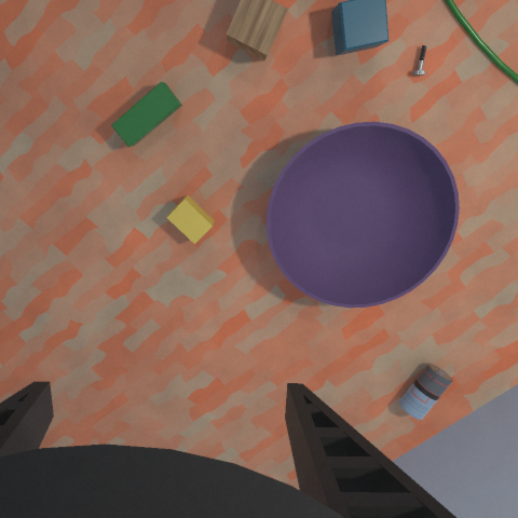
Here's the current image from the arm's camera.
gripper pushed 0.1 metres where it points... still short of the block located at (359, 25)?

yes

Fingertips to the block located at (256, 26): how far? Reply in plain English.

Distance is 0.30 metres.

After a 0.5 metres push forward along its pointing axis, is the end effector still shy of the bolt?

no

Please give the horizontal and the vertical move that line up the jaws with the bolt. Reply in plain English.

Move 0.18 metres to the right and 0.11 metres up.

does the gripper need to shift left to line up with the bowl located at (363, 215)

no

